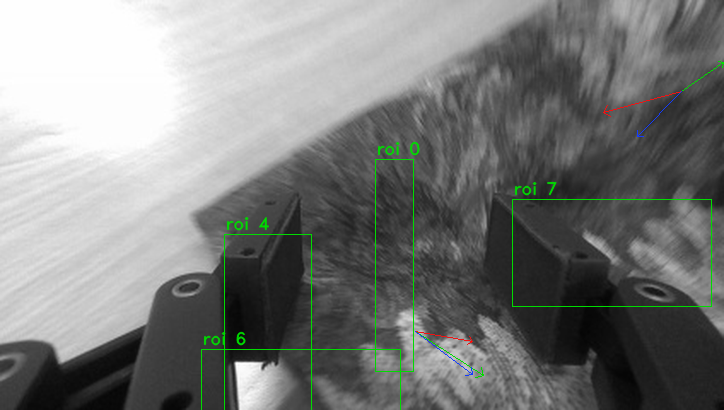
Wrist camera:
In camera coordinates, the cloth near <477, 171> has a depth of 13 centimetres.
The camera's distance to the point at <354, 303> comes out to 10 centimetres.
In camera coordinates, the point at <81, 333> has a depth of 11 centimetres.
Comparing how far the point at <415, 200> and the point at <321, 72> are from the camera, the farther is the point at <321, 72>.
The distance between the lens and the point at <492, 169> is 13 centimetres.
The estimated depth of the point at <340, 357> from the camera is 10 centimetres.
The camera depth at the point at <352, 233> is 12 centimetres.
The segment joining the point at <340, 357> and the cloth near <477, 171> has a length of 8 centimetres.
